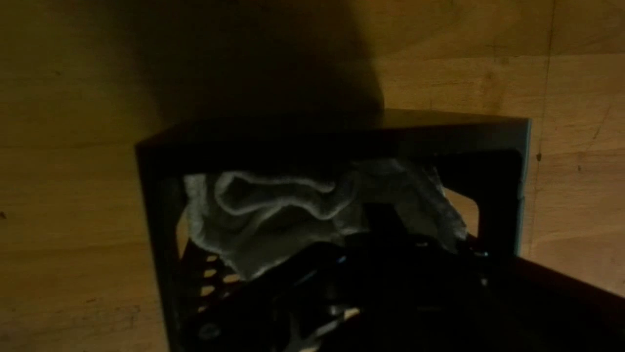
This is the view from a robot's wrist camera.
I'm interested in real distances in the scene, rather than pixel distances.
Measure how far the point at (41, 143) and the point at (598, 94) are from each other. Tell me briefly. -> I'd say 0.397 m.
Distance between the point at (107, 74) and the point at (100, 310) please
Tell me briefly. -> Around 0.159 m.
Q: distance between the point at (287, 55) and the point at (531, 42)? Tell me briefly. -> Roughly 0.179 m.
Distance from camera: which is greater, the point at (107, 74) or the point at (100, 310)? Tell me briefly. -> Probably the point at (100, 310).
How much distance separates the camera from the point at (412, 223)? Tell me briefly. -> The point at (412, 223) sits about 0.171 m away.
